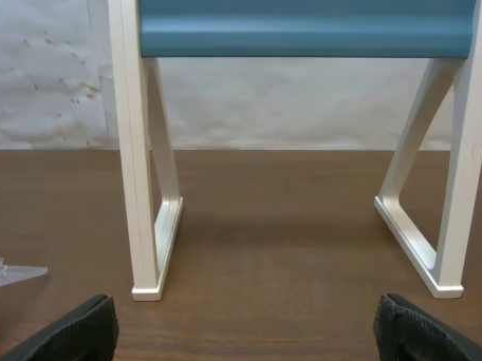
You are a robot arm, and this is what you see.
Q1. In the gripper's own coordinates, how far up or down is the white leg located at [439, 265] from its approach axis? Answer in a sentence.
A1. The up/down offset of the white leg located at [439, 265] from the tool axis, in the tool frame, is 13.5 centimeters down.

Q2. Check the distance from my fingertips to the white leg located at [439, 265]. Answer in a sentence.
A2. The white leg located at [439, 265] is located 28.7 centimeters from the end effector's fingertips.

